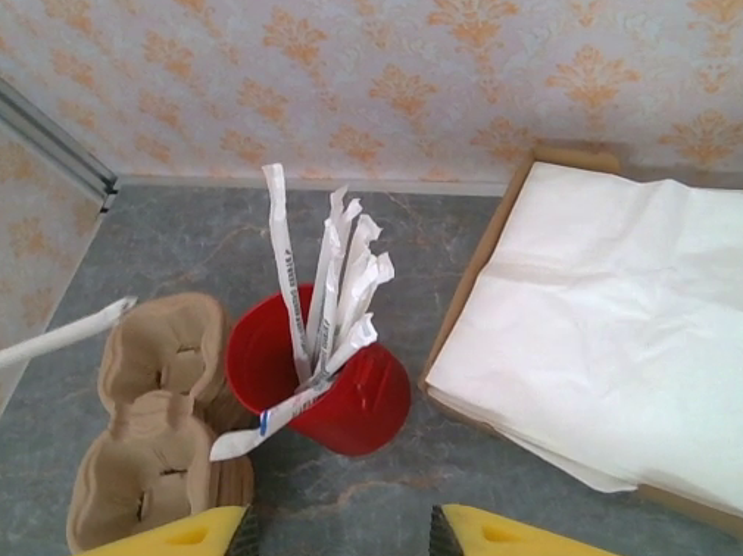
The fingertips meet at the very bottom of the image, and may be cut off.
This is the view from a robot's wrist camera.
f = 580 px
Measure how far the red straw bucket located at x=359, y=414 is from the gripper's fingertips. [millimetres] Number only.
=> 294
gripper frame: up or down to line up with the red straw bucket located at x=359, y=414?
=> down
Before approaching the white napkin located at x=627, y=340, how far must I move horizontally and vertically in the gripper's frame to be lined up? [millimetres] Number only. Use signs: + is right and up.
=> (179, -99)
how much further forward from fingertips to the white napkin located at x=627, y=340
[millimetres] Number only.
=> 247
